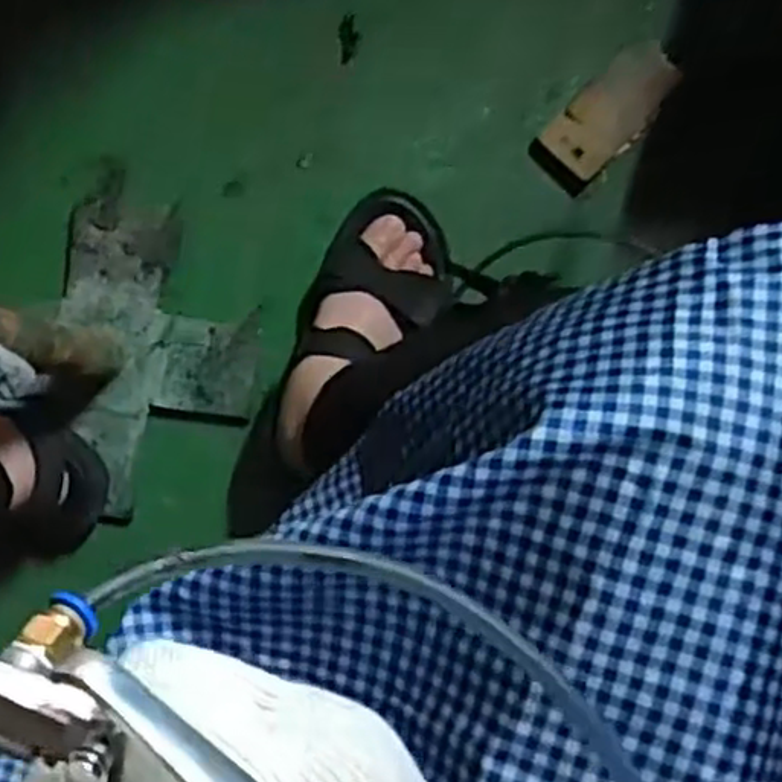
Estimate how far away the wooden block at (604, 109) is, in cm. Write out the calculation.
Opposite edges: (548, 176), (667, 57)
Real size ≈ 13.6 cm
Size in the image = √((667 − 548)² + (176 − 57)²) = 168 px
Focal length ≈ 1020 px
Distance = focal length × real size / size in the image = 1020 × 13.6 / 168 = 82.6 cm
